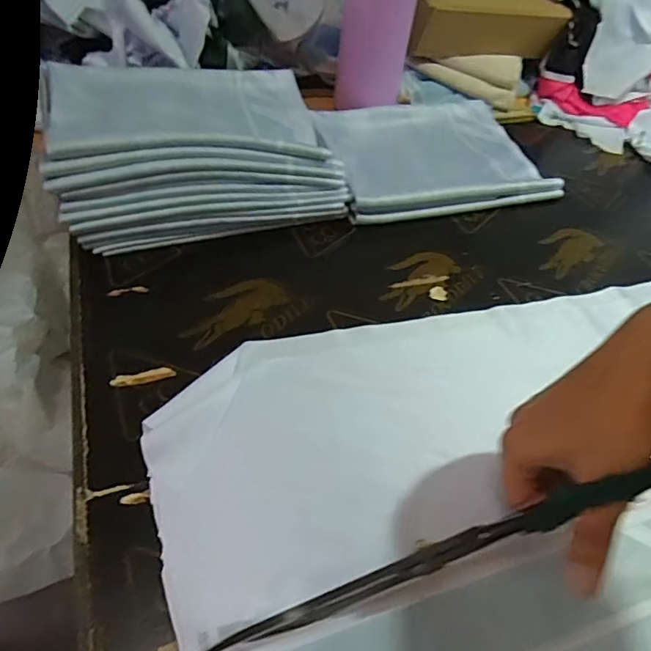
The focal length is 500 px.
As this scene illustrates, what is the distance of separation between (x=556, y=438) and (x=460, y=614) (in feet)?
0.431

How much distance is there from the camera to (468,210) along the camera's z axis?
0.608 metres

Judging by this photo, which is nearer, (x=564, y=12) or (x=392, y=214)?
(x=392, y=214)

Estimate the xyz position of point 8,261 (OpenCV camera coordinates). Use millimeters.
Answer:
(-329, -67, 516)

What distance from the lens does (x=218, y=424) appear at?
38.6 cm

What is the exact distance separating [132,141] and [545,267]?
45.6 cm

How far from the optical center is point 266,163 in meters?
0.505

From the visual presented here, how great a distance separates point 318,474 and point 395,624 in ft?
0.359

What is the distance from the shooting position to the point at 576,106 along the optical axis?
2.636 feet

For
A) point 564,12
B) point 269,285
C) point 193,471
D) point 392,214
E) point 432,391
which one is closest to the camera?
point 193,471

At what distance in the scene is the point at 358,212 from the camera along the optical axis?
0.568 m

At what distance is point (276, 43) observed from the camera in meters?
0.688

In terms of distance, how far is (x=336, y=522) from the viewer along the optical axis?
0.351 metres

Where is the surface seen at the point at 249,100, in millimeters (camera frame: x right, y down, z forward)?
(-91, -269, 594)

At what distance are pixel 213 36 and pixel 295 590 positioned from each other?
0.666m

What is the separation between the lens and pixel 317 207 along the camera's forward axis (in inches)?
21.80

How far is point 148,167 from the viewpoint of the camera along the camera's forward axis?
0.463 metres

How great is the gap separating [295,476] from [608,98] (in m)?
0.802

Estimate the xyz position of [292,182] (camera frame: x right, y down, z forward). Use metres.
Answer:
(-0.035, -0.151, 0.527)

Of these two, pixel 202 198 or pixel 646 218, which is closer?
pixel 202 198

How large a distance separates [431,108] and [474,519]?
59.1 cm

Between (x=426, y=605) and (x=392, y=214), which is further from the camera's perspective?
(x=392, y=214)

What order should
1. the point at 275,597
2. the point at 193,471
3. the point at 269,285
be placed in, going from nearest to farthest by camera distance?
the point at 275,597, the point at 193,471, the point at 269,285
